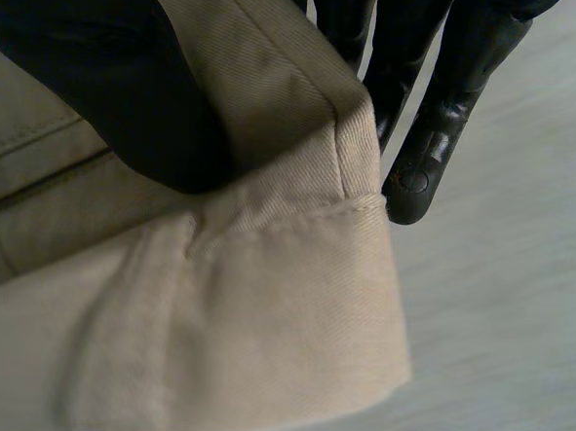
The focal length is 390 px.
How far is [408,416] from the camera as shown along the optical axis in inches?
21.19

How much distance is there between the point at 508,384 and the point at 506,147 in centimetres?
31.8

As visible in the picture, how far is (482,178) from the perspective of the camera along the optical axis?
20.05 inches

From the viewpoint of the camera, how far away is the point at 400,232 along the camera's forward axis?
53.1 cm

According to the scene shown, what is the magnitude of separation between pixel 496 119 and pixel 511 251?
17.7cm

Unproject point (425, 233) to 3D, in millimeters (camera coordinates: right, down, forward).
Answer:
(188, 24, 526)

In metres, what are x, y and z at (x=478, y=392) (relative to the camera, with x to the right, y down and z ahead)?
(0.259, 0.241, 0.520)

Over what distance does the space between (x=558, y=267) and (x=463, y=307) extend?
131 mm

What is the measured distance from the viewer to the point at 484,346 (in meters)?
0.517

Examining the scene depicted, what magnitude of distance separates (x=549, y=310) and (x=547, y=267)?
2.28 inches

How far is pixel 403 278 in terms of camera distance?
0.533m

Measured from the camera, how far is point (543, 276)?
0.501 m

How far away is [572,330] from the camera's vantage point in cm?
49.6

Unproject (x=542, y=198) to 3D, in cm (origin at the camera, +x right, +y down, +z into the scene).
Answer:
(33.2, -2.2, 49.7)

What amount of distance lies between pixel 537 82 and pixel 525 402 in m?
0.423

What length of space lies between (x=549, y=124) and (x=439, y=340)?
320 millimetres

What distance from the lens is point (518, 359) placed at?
509mm

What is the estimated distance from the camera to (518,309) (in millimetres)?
507
